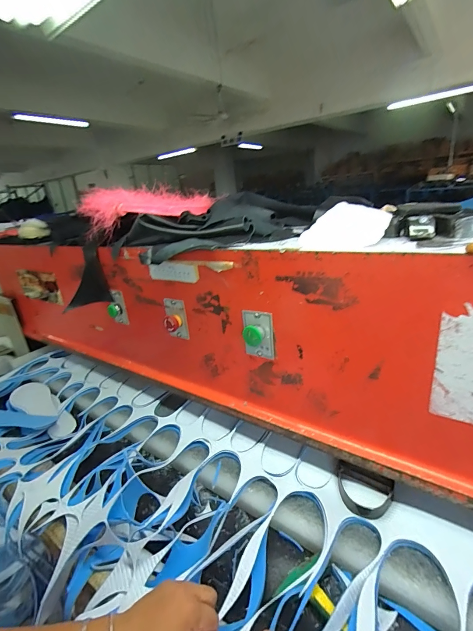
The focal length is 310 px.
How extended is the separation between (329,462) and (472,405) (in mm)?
261

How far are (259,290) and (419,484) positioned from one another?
1.242 ft

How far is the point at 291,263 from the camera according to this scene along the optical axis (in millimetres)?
485

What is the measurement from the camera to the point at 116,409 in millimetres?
784

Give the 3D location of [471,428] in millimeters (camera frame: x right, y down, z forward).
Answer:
(314, 151, 419)

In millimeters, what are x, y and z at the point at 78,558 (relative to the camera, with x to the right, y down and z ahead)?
(-223, 344, 442)

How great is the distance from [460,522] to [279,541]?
272 millimetres

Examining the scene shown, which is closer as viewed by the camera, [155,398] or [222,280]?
[222,280]

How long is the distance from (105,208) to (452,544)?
839mm

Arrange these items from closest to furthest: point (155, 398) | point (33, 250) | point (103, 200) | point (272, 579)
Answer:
point (272, 579), point (103, 200), point (155, 398), point (33, 250)

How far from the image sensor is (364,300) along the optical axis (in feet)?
1.452

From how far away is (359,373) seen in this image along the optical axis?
1.596 feet

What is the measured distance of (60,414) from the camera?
795 mm

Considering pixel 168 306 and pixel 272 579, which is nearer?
pixel 272 579

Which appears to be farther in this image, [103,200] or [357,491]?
[103,200]

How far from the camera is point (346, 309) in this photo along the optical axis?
46.1cm

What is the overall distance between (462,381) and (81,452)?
26.84 inches

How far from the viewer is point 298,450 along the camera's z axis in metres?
0.600

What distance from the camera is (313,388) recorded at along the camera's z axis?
1.784 ft

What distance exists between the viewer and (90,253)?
773 mm

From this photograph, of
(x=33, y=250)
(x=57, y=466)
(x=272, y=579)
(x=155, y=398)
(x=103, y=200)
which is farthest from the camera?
(x=33, y=250)

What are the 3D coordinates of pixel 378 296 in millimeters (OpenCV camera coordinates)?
(194, -27, 428)

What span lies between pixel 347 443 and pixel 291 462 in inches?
4.70
